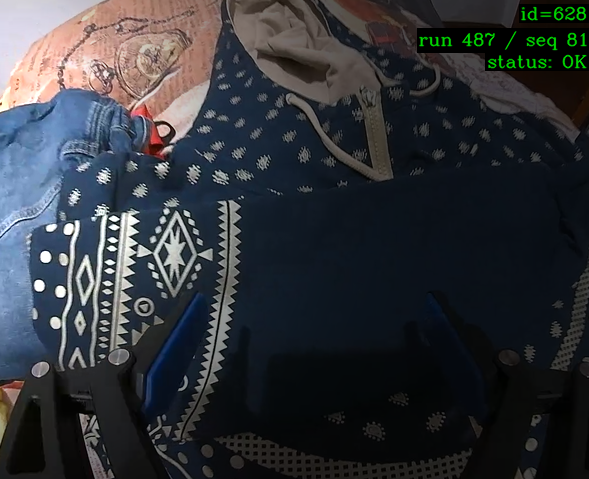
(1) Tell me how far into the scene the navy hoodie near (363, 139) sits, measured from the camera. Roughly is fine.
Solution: Depth: 21 centimeters.
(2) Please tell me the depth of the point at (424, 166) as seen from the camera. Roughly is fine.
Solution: Its depth is about 21 centimeters.
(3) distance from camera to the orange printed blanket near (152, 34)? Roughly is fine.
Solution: 37 centimeters, roughly.
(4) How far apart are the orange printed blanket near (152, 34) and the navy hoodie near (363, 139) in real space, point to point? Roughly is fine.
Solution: roughly 41 centimeters
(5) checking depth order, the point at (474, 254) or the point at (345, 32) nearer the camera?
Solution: The point at (474, 254), by the look of it.
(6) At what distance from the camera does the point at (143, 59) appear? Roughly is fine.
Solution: Roughly 36 centimeters.
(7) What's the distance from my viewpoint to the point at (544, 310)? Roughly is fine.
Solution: 15 centimeters or so.
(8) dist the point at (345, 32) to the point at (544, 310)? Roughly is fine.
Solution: Around 35 centimeters, point to point.
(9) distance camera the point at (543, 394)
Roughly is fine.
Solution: The point at (543, 394) sits about 5 centimeters away.
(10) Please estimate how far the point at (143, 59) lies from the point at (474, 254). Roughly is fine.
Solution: Looks like 48 centimeters.
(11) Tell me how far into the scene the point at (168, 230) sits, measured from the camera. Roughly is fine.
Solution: Roughly 17 centimeters.
